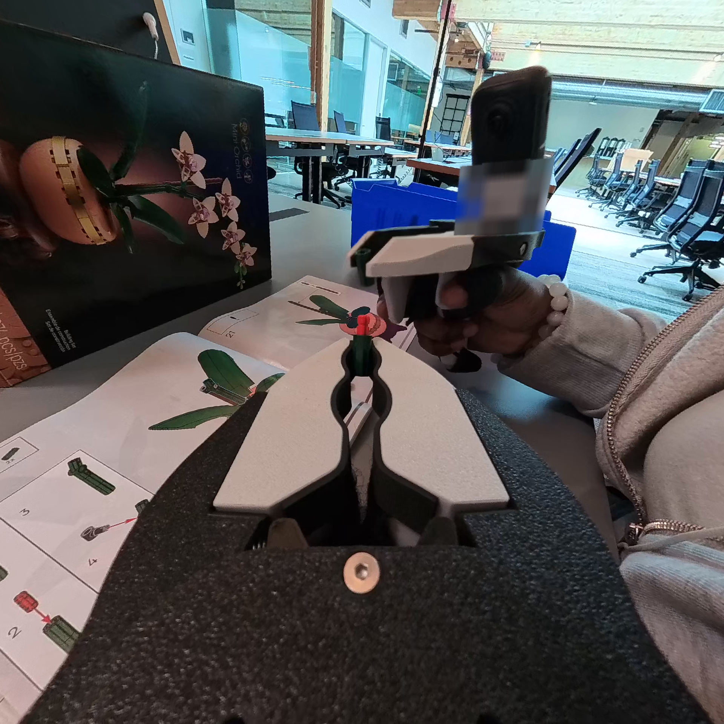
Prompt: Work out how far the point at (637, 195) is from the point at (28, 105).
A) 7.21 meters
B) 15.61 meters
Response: A

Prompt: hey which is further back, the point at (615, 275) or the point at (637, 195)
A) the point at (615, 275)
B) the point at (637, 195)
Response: B

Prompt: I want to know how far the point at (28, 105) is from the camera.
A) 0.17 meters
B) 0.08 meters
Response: A

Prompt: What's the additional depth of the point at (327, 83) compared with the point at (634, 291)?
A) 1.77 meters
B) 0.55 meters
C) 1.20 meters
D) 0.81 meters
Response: C

